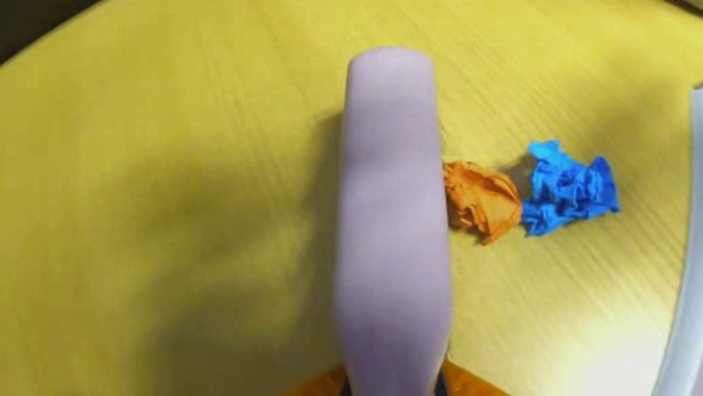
distance camera to the orange trash scrap at 483,202 - 158 millimetres
the blue trash scrap at 569,187 z-depth - 153 millimetres
the yellow wooden desktop at 139,222 camera range - 194 millimetres
true distance the blue trash scrap at 569,187 to the orange trash scrap at 483,202 - 35 millimetres
nearest pick (the spot at 601,212, the spot at 441,26) - the spot at 601,212
